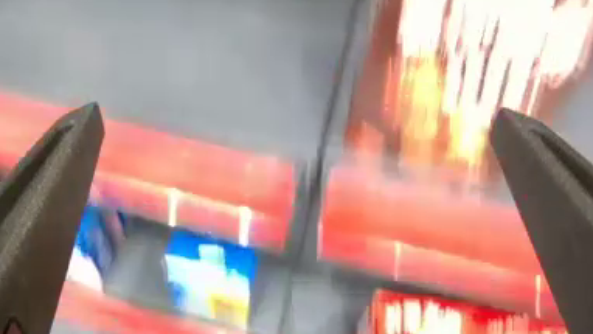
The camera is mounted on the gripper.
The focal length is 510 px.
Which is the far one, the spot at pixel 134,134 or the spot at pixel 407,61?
Looks like the spot at pixel 134,134.
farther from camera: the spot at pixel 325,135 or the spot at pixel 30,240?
The spot at pixel 325,135, it's more distant.
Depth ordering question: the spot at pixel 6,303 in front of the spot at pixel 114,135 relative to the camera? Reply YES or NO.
YES
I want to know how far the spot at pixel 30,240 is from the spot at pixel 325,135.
Around 23.1 centimetres, point to point.
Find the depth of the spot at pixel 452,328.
The camera is 54.1 centimetres from the spot at pixel 452,328.
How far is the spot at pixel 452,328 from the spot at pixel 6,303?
That's roughly 52.8 centimetres.
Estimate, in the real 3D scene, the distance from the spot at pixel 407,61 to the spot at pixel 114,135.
17.3 centimetres
